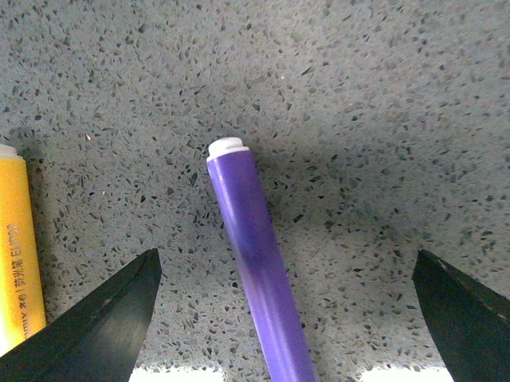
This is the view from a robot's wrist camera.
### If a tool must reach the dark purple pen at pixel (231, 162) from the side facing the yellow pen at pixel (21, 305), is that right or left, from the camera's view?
left

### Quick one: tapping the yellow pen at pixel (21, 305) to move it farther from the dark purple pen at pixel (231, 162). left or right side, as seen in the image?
right

